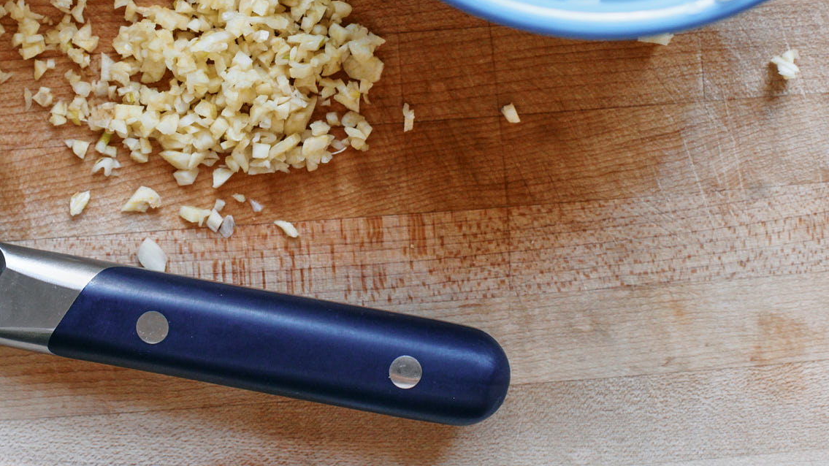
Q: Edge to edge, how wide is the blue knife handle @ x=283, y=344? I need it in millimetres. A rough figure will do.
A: 21
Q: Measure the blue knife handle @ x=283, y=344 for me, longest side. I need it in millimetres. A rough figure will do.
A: 97
